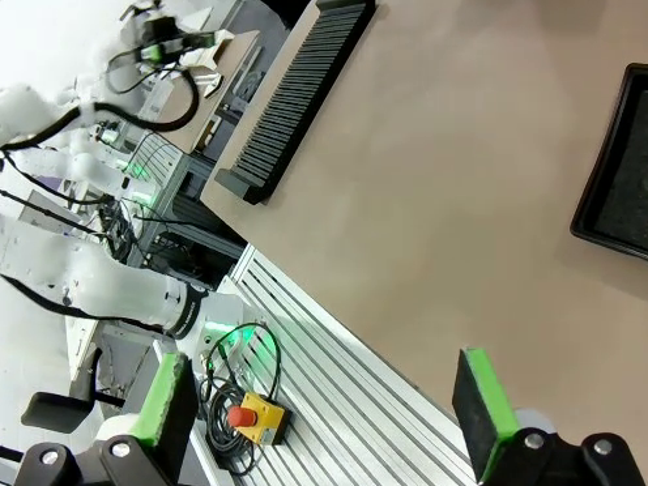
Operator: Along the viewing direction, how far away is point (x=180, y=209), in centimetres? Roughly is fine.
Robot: 209
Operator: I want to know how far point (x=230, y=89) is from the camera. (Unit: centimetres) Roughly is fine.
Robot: 183
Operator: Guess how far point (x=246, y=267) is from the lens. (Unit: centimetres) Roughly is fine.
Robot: 114
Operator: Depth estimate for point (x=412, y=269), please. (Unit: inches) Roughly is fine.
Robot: 21
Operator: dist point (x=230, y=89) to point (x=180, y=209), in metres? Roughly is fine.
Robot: 0.61
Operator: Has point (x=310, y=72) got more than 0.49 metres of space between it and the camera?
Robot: Yes
